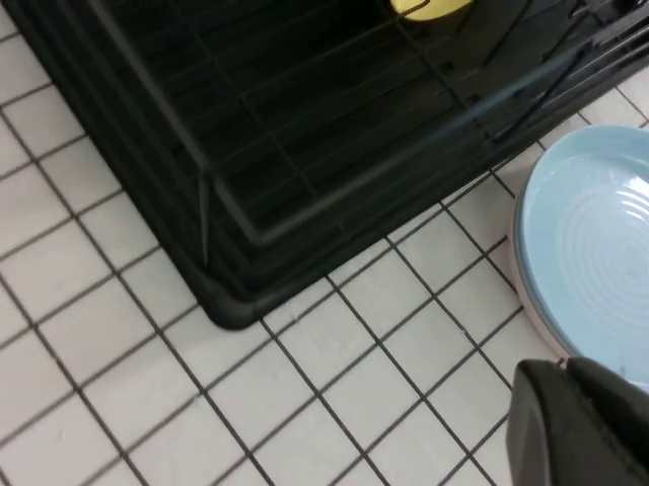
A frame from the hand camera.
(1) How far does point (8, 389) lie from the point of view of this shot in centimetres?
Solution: 31.3 cm.
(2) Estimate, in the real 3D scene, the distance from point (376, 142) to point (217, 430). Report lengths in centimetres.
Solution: 20.9 cm.
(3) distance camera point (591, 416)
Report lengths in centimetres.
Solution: 9.1 cm.
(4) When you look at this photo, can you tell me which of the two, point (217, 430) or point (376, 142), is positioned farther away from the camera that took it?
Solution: Point (376, 142).
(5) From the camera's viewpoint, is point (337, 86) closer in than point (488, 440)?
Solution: No.
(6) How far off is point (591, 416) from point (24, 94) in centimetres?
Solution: 38.1 cm.
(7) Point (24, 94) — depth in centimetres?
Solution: 37.8 cm.
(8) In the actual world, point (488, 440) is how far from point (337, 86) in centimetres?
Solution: 24.8 cm.
